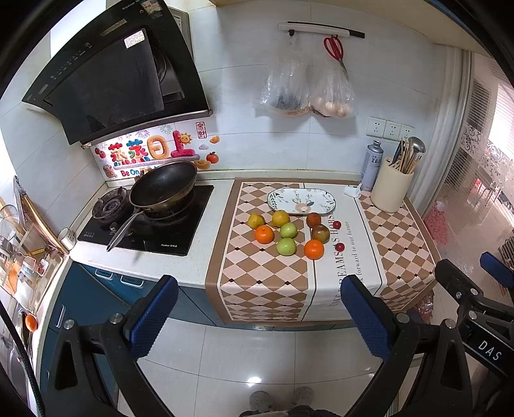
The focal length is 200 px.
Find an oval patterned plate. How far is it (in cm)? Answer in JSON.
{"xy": [291, 200], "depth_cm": 81.3}
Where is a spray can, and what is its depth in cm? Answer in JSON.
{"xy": [373, 152], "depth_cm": 71.9}
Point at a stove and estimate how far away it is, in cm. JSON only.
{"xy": [168, 233], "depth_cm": 71.3}
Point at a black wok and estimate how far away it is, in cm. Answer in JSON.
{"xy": [161, 190], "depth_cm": 81.4}
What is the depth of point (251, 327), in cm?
108.7
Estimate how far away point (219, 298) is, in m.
0.602
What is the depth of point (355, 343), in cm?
99.5
